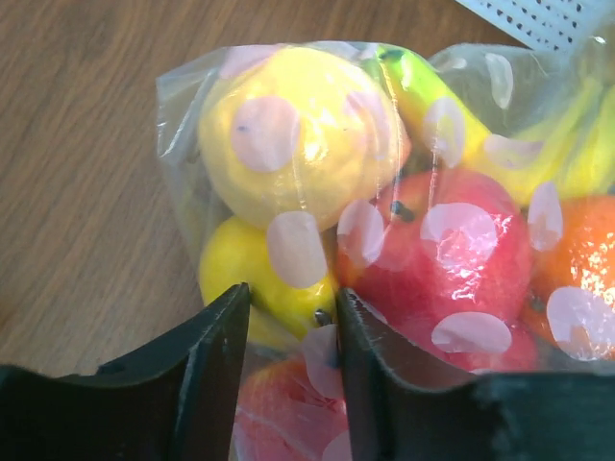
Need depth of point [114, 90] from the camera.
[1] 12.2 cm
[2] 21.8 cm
2
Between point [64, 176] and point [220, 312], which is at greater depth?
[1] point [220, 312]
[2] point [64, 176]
2
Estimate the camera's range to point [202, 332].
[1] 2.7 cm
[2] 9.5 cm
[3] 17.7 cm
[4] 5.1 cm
2
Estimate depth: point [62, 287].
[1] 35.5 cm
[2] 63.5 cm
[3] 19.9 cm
3
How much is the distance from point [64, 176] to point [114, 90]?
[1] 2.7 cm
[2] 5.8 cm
2
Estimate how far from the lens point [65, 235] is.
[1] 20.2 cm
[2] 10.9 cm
1
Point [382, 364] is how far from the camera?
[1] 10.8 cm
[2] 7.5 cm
2
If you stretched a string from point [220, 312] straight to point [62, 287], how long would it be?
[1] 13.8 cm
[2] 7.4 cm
1
